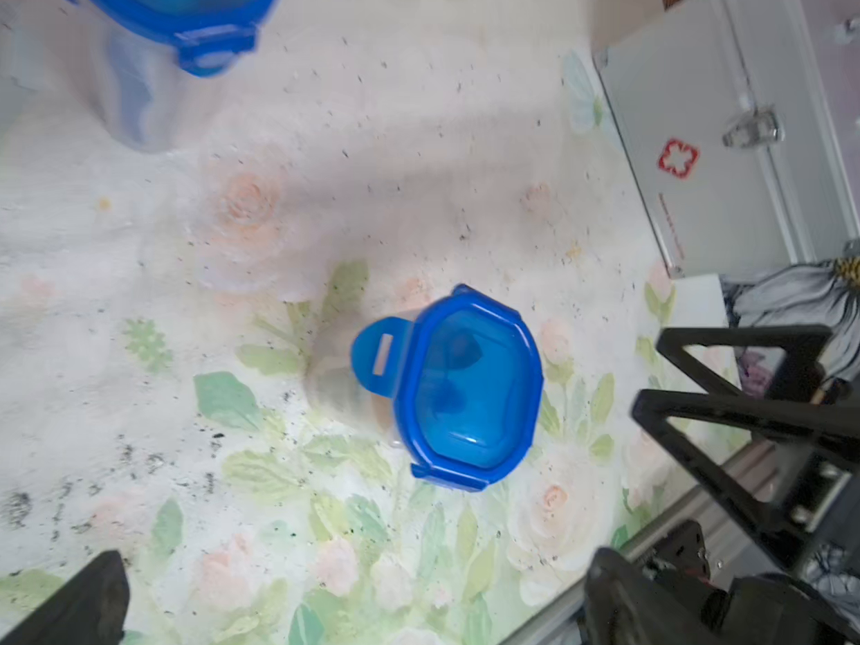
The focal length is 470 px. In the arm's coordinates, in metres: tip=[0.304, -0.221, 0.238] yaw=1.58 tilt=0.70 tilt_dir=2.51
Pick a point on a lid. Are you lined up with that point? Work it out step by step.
Lid: at (456, 365)
Spot straight below the gripper: (204, 425)
Gap right in the picture ≈ 0.095 m
Gap up in the picture ≈ 0.038 m
Picture right, in the arm's axes = (cos(yaw), sin(yaw)) = (cos(1.58), sin(1.58)) = (-0.009, 1.000)
Picture up, in the arm's axes = (-sin(yaw), cos(yaw)) = (-1.000, -0.009)
Move = gap right * picture right + gap up * picture up = 0.095 * (-0.009, 1.000) + 0.038 * (-1.000, -0.009) = (-0.039, 0.095) m
Target = tip + move = (0.304, -0.221) + (-0.039, 0.095) = (0.265, -0.126) m
Distance to move = sqrt((-0.039)^2 + 0.095^2) = 0.103 m
Lined up (within 0.02 m)? 0.103 >= 0.02, so no
